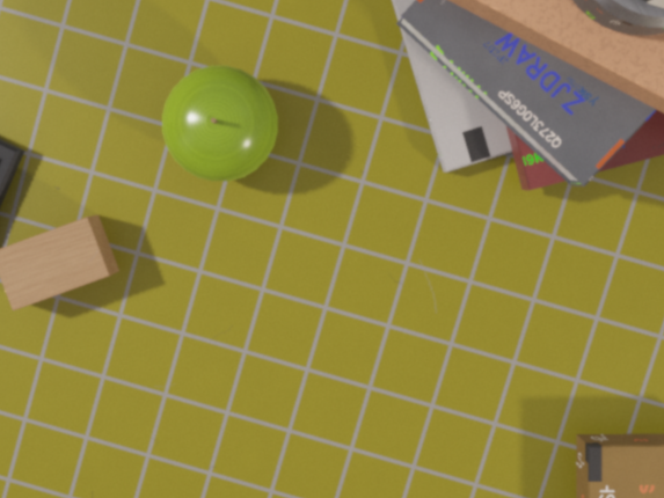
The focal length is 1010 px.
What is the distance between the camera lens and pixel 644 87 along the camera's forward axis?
1.639 feet

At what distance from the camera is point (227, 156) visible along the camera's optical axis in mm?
536

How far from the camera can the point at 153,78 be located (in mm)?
586

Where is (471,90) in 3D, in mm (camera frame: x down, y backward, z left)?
(-86, -555, -76)

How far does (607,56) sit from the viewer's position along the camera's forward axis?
0.50 metres

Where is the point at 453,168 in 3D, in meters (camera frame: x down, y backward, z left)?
(-0.046, -0.580, -0.069)

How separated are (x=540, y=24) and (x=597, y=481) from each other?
261 mm

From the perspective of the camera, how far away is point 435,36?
1.727ft

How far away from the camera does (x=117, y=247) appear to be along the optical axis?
59.2cm

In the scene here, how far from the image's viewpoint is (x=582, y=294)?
600 mm

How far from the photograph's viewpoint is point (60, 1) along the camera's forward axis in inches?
22.88

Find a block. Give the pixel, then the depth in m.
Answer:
(55, 262), 0.563 m

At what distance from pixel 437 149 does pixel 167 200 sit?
16.1 cm
